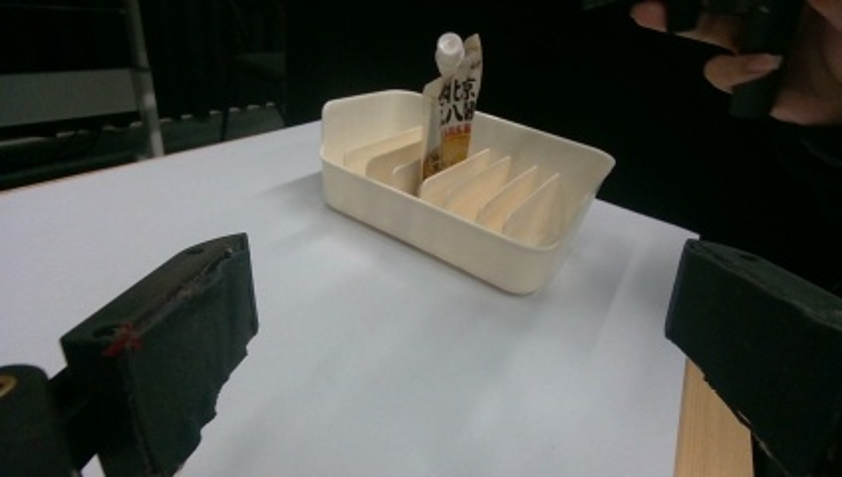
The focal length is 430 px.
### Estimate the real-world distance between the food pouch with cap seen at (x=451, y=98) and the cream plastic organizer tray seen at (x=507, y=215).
about 4.2 inches

